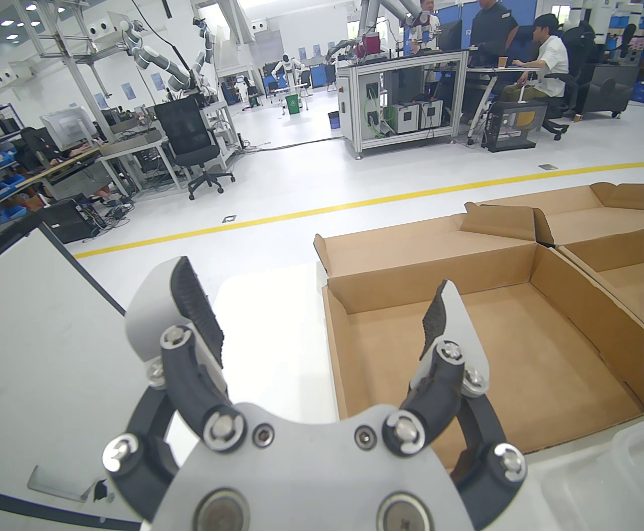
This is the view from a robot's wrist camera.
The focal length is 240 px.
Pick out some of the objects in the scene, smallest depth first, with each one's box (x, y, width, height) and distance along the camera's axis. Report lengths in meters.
1. open cardboard box: [314, 204, 330, 248]; 0.263 m
2. black computer tower: [481, 101, 66, 51]; 2.346 m
3. black computer tower: [37, 198, 62, 45]; 2.500 m
4. computer monitor: [437, 20, 25, 31]; 2.557 m
5. black office chair: [154, 97, 81, 103]; 2.713 m
6. computer monitor: [41, 107, 56, 43]; 2.819 m
7. computer monitor: [101, 109, 19, 17]; 3.315 m
8. blue trash bin: [328, 111, 12, 18]; 3.929 m
9. green trash bin: [285, 94, 15, 21]; 5.442 m
10. black office chair: [300, 70, 11, 26]; 5.660 m

